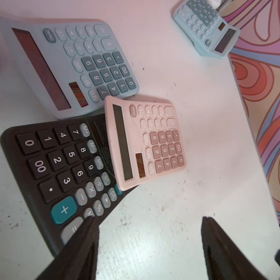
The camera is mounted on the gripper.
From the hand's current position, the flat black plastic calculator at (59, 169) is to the left.
